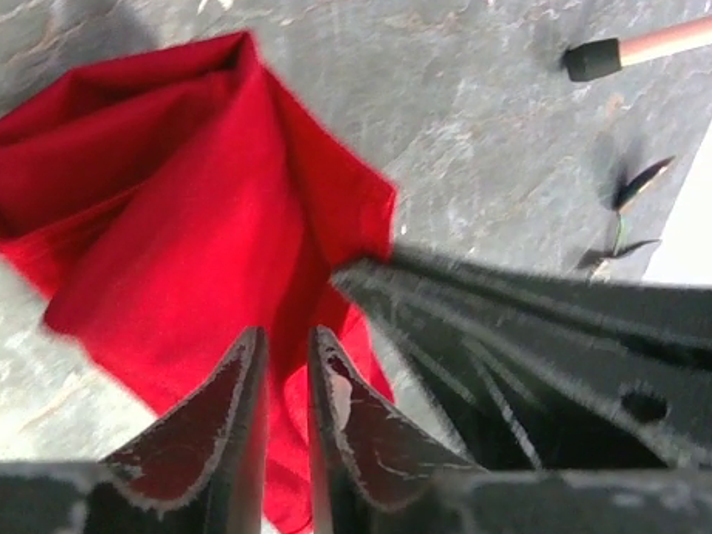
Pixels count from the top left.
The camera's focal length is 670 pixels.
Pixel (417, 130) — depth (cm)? It's roughly 29.1 centimetres from the lens.
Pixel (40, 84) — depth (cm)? It's roughly 15.8 centimetres from the lens.
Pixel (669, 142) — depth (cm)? It's roughly 58.6 centimetres from the lens.
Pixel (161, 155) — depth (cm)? It's roughly 16.0 centimetres from the lens.
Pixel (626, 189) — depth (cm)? It's roughly 54.0 centimetres from the lens.
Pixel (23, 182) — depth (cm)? It's roughly 15.0 centimetres from the lens.
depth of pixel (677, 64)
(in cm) Estimated at 50.6 centimetres.
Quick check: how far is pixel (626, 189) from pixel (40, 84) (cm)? Close to 47.8 centimetres.
